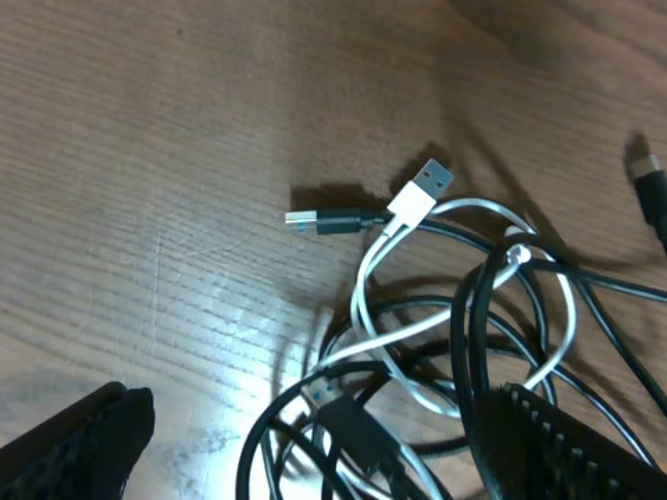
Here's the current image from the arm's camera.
(1) Find the depth of the spot at pixel (x=360, y=182). Answer in cm.
Solution: 19 cm
(2) Could you estimate how far the spot at pixel (x=385, y=214) is from the camera? Answer in cm.
Solution: 18 cm
(3) Camera distance of the spot at pixel (x=36, y=320)? Answer in cm.
Solution: 20 cm
(4) what depth is the spot at pixel (x=150, y=314) at
Answer in cm.
Solution: 20 cm
(5) Guess how far the spot at pixel (x=481, y=185) is from the lens. Answer in cm.
Solution: 19 cm
(6) Determine whether the spot at pixel (x=3, y=246) is located at a distance greater than 8 cm from the camera. Return a boolean.
Solution: True
